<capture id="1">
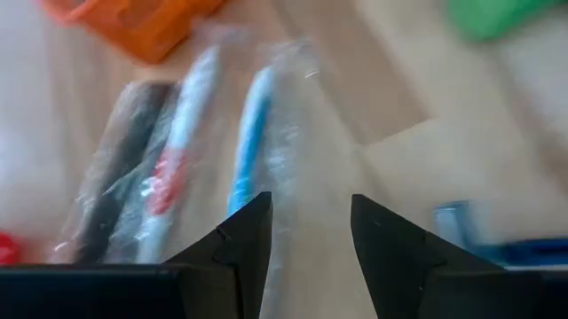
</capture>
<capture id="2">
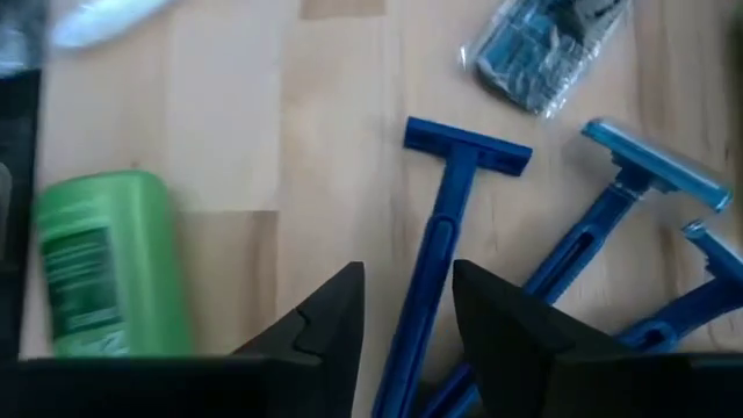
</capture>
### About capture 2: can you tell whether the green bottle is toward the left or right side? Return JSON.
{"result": "left"}

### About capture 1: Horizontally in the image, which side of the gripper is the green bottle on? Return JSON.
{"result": "right"}

